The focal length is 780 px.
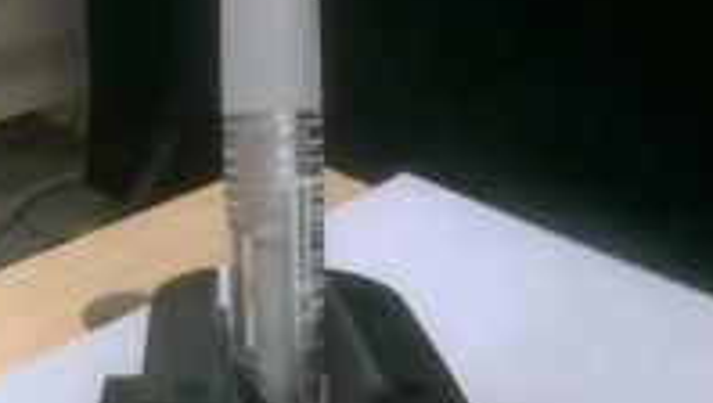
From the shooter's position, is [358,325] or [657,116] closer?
[358,325]

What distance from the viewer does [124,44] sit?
1.472 meters

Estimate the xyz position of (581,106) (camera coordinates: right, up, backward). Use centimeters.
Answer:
(19.6, 8.3, -77.5)

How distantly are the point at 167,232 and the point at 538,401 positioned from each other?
0.252 m

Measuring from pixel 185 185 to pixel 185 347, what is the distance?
1.521m

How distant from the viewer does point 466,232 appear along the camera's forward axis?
0.521 meters

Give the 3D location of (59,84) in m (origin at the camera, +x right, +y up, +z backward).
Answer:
(-0.693, 0.279, -1.771)

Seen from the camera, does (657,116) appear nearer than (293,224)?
No

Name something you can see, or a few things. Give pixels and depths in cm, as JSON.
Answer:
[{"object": "pen", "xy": [268, 127], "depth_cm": 9.8}]

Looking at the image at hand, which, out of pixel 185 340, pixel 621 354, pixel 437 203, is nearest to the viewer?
pixel 185 340

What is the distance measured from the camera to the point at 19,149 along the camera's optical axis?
2003mm

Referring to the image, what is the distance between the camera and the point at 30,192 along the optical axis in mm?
1829

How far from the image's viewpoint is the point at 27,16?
1623 millimetres

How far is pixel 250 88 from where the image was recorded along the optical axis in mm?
98

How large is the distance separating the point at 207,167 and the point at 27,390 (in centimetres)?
122.9

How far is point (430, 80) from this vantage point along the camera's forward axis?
0.845 meters

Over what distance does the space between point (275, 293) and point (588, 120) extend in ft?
2.351

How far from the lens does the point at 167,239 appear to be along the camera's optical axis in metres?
0.494
